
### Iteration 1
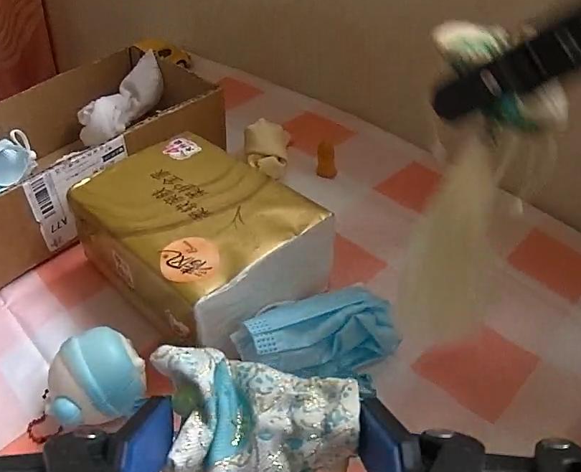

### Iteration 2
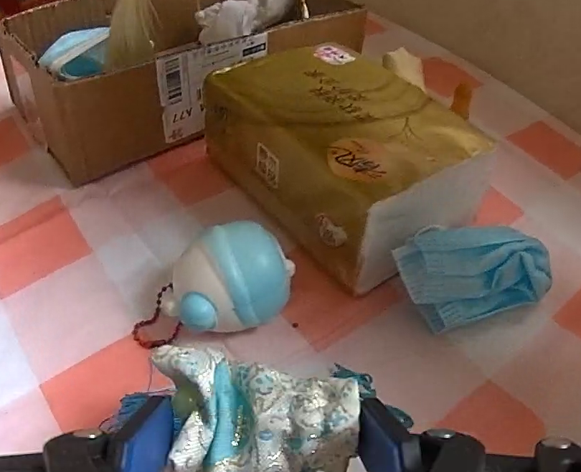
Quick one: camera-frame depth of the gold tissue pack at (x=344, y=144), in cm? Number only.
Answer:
23.7
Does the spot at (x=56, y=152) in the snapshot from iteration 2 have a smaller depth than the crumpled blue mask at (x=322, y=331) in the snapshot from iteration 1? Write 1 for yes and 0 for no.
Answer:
0
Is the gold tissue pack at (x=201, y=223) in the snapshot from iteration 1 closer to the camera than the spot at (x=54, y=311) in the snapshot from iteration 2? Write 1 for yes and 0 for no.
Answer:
0
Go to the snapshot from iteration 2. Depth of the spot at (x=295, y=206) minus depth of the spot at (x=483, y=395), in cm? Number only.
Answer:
4.0
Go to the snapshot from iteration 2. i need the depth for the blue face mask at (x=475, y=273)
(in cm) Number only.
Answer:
23.3
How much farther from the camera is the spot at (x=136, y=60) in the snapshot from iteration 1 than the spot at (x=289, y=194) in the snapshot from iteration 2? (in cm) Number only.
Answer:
19.1
